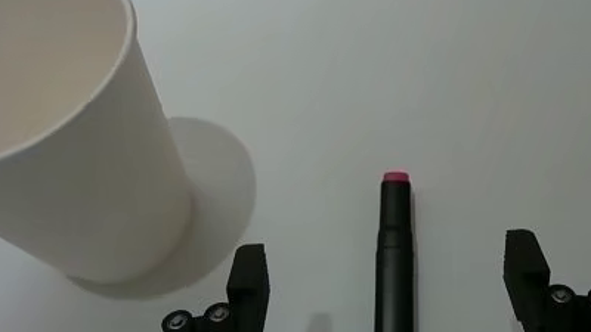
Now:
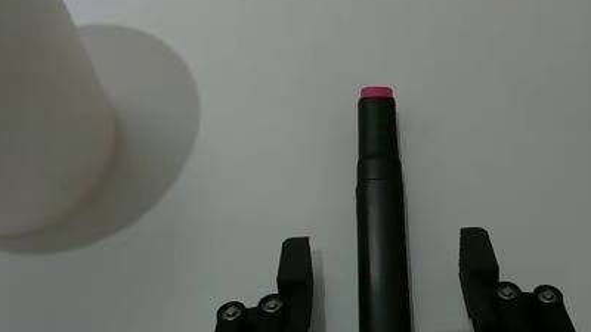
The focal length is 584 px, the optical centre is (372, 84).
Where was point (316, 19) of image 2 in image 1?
[352, 114]
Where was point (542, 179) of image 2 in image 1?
hidden
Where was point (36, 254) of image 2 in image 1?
[125, 299]
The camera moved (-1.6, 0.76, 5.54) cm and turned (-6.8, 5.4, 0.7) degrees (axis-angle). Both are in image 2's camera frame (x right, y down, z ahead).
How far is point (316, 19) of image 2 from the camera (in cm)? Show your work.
In image 1: (352, 114)
Lens distortion: small
Without the rotation = (352, 114) rotated by (6.8, -5.4, -0.7) degrees = (296, 45)
Shift in y = 45 − 19 = 26 px
Pixels from centre = 45 − 84 = -39 px
Depth = (focal length × move down − pixels from centre × move ahead) / shift = (584 × 0.76 − (-39) × 5.54) / 26 = (443.84 − (-216.06)) / 26 = 659.9 / 26 = 25.4 cm
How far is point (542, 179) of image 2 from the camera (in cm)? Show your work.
In image 1: hidden, so can't triangulate
Estimated depth ≈ 23.2 cm
